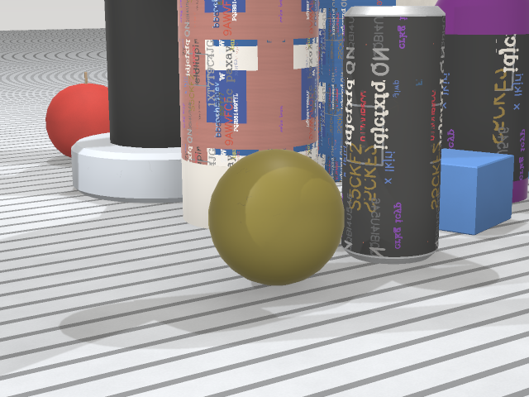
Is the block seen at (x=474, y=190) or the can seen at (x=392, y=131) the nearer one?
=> The can
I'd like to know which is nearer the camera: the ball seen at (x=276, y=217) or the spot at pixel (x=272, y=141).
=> The ball seen at (x=276, y=217)
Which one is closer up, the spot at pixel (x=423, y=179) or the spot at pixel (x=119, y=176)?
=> The spot at pixel (x=423, y=179)
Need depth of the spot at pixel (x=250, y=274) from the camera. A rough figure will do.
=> Around 44 cm
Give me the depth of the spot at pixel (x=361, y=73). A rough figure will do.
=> Around 48 cm
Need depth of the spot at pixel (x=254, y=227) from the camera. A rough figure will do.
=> Around 43 cm
